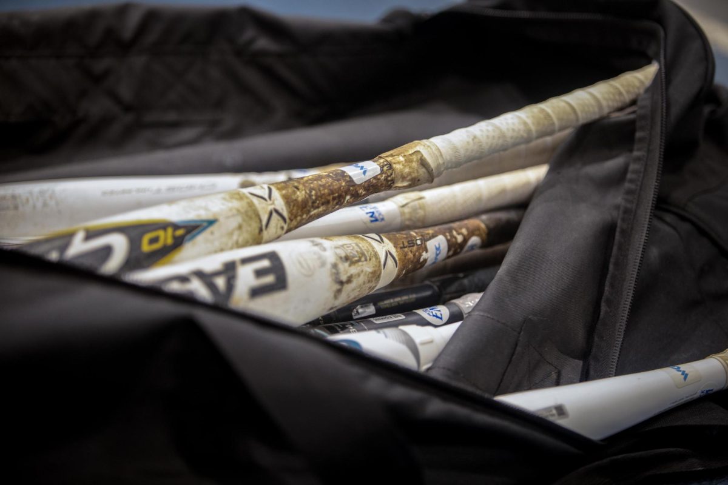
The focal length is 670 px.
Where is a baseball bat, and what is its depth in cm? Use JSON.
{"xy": [318, 190], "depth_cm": 54.9}
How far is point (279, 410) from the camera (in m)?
0.42
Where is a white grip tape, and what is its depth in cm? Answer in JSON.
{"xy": [540, 119], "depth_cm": 68.8}
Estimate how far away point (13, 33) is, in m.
0.78
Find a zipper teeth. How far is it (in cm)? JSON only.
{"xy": [648, 219], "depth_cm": 62.9}
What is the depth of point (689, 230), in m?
0.70
